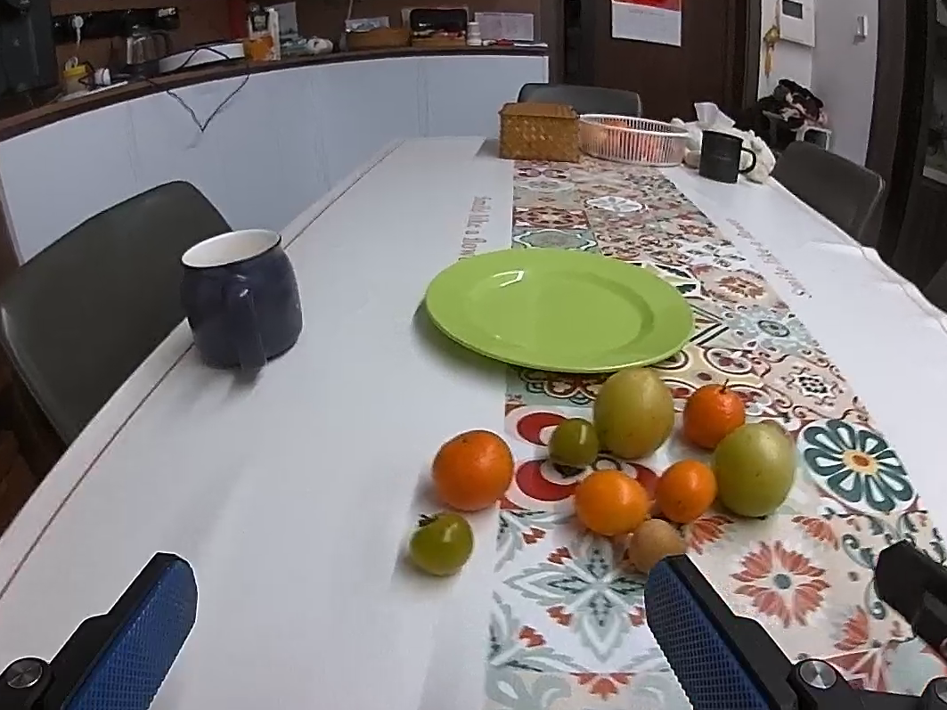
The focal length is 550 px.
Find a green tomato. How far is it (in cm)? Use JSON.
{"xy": [438, 547], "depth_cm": 23.7}
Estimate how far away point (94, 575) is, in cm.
24.8
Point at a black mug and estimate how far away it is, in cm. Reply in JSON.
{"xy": [721, 149], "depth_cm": 87.9}
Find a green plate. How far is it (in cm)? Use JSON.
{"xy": [552, 310], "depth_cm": 44.8}
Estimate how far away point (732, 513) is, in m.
0.262
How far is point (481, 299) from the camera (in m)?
0.464
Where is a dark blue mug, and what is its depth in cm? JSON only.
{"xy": [240, 286], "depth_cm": 35.5}
